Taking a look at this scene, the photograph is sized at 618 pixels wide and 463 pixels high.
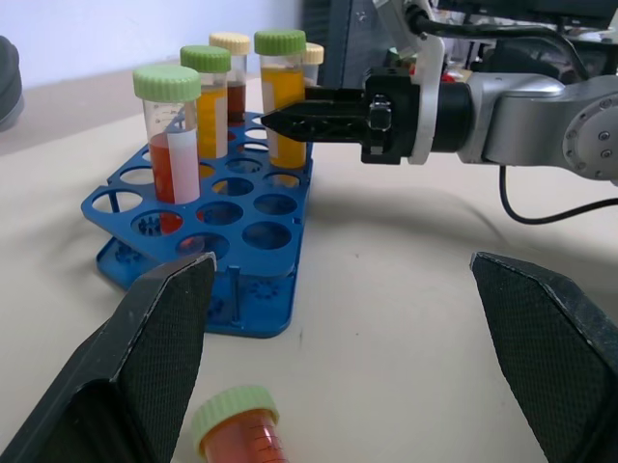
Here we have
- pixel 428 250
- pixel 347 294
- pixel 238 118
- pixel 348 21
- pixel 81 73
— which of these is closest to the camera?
pixel 347 294

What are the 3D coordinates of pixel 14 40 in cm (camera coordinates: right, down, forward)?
(-39.9, -26.3, 50.6)

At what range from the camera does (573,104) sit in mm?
232

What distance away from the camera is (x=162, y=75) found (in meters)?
0.201

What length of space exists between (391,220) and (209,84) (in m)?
0.179

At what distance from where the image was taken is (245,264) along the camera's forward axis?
0.197 meters

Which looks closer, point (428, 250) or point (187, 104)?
point (187, 104)

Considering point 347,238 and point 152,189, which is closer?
point 152,189

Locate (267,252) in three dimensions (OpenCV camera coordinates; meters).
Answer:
(-0.022, 0.010, 0.208)

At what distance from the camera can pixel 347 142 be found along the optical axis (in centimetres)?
26.6

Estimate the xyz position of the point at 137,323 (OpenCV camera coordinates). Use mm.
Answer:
(-30, 16, 65)

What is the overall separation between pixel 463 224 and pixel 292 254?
0.190 m

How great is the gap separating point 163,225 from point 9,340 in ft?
0.325

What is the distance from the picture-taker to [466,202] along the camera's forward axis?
0.365 metres

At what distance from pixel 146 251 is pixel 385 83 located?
7.08 inches

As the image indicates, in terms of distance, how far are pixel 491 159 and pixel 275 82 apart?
0.160m

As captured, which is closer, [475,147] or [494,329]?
[494,329]

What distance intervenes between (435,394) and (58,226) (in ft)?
0.921

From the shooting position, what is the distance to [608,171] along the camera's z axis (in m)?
0.243

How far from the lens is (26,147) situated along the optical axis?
0.390 metres

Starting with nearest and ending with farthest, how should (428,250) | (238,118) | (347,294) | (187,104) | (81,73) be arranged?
1. (187,104)
2. (347,294)
3. (428,250)
4. (238,118)
5. (81,73)

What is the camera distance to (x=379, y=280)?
0.859 ft

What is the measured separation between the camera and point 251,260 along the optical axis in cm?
20.0
